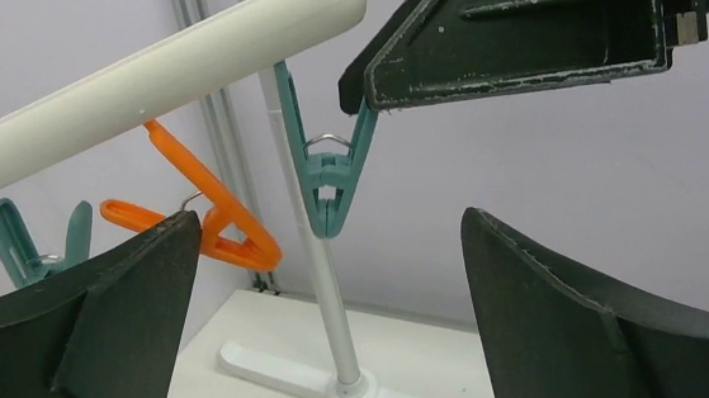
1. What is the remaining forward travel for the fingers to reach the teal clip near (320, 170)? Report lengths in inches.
0.8
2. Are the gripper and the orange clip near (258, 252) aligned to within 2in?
yes
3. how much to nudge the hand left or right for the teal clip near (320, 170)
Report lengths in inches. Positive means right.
-0.1
